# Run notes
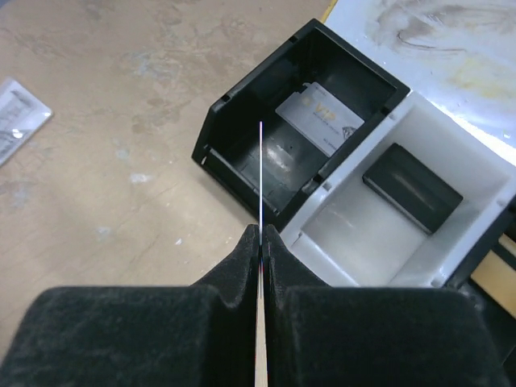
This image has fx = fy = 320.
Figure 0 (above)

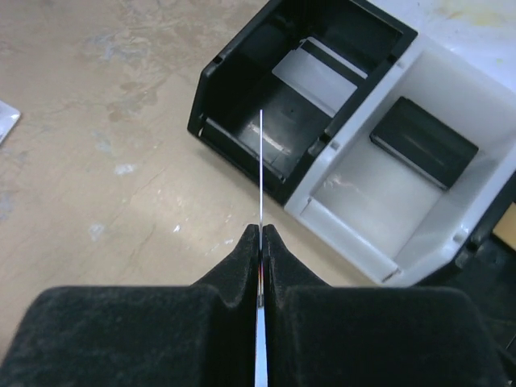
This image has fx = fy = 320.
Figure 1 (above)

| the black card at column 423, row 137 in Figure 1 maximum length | 3.6 in |
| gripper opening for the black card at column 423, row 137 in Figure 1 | 2.2 in |
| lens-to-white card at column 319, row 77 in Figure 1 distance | 13.1 in |
